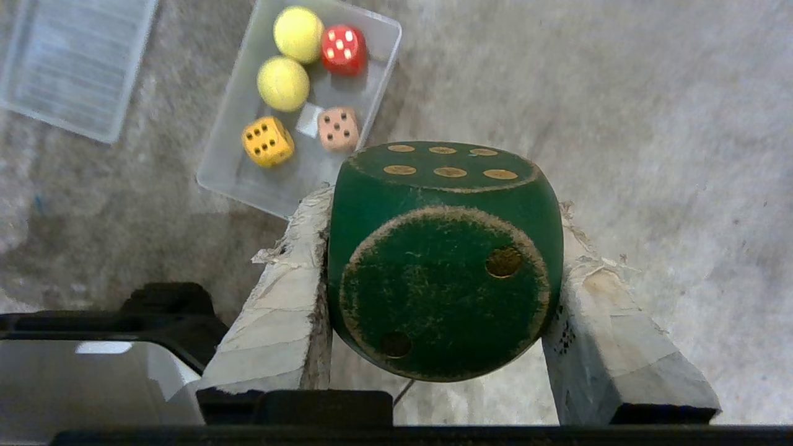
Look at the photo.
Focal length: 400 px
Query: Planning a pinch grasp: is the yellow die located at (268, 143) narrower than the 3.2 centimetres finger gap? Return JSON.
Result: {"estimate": false}
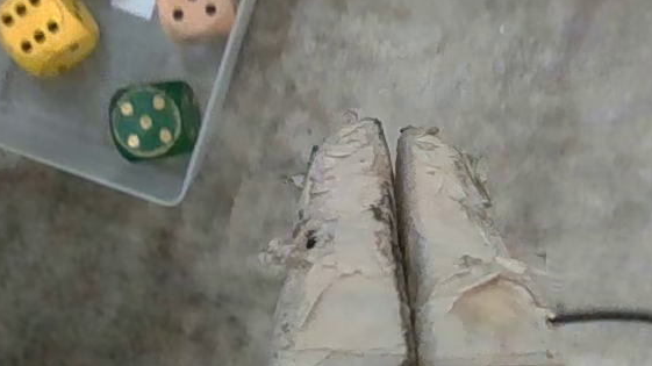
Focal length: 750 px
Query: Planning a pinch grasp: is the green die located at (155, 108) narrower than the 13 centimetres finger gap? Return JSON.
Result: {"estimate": true}
